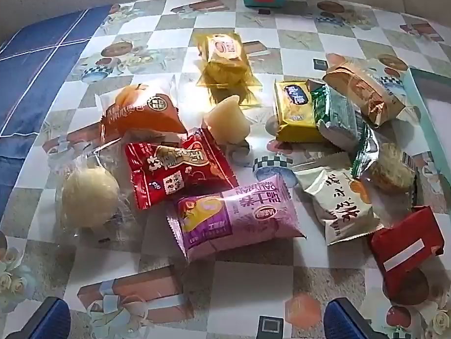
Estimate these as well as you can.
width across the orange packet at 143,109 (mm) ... 75
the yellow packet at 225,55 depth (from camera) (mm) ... 318
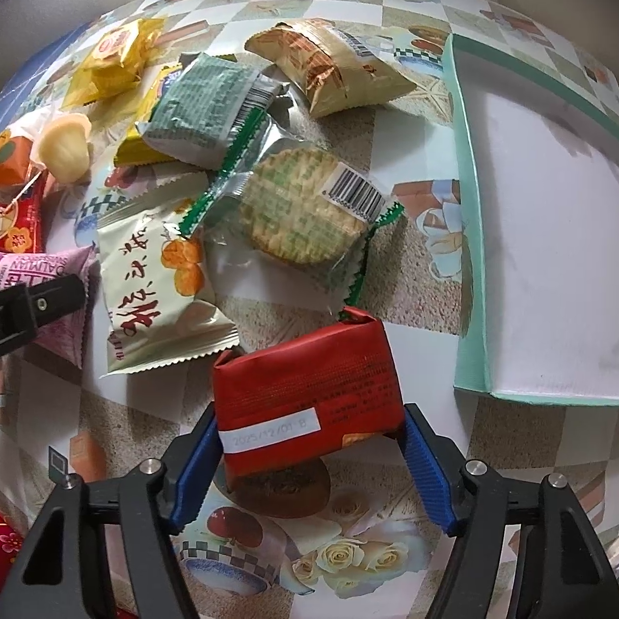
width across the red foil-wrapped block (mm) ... 41
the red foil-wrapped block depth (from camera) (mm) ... 97
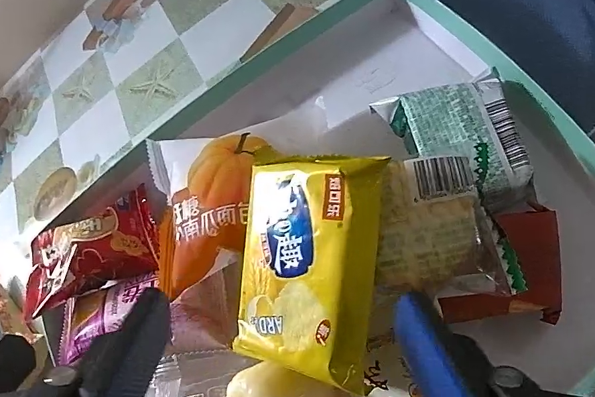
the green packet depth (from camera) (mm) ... 171
